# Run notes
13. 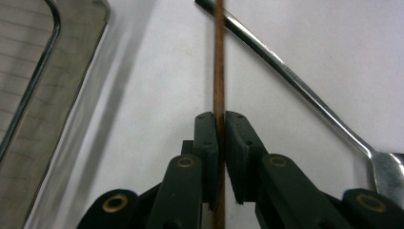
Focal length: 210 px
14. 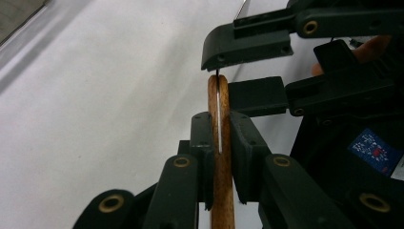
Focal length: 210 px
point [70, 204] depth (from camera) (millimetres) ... 140
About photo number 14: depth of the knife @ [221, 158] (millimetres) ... 82
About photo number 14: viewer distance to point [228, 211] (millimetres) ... 81
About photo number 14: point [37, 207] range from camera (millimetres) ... 136
